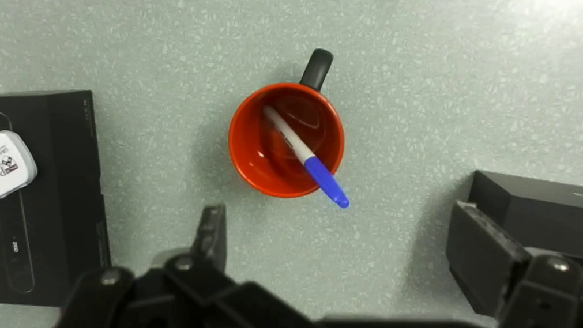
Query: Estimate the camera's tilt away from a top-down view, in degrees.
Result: 13
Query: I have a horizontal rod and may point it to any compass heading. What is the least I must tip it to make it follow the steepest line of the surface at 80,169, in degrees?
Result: 90
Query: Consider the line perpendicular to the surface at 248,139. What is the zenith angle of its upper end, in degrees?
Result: 82
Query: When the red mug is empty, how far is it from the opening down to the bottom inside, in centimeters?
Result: 8.0
